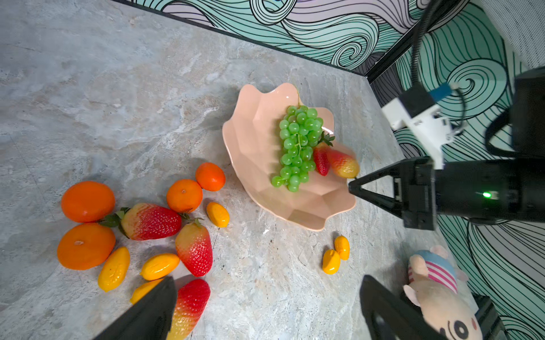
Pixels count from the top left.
Q: Please check if the fingers are aligned to the pink scalloped fruit bowl at (253, 147) within 1 centimeter. Return a boolean.
A: False
Q: how much further forward from fingertips to the pink scalloped fruit bowl at (253, 147)
[centimeters] Leave out the unit.
A: 25.8
